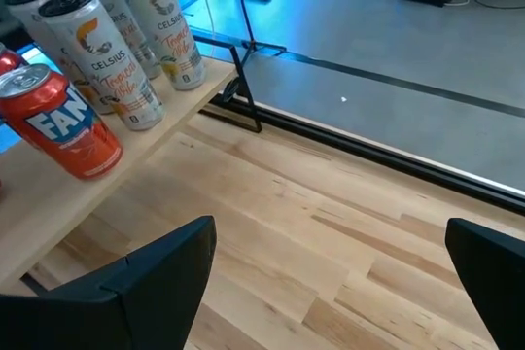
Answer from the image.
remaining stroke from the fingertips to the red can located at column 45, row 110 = 20.2 centimetres.
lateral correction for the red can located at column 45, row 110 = Left.
